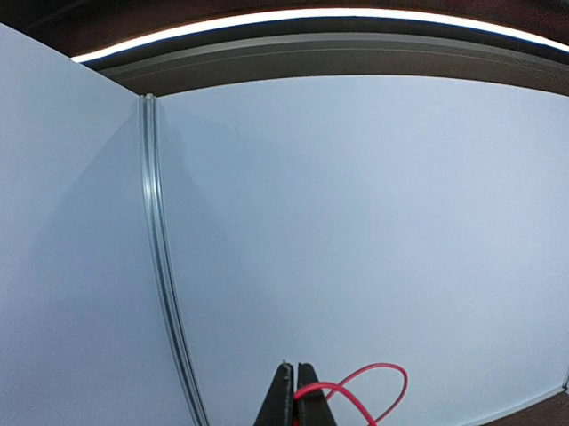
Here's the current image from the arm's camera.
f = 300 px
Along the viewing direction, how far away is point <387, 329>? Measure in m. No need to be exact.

0.62 m

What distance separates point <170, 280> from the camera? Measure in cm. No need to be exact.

60 cm

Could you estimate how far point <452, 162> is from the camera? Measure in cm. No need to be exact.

57 cm

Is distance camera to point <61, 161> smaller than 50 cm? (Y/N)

Y

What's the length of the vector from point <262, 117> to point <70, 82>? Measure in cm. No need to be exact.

36 cm

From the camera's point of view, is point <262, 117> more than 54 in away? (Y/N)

N

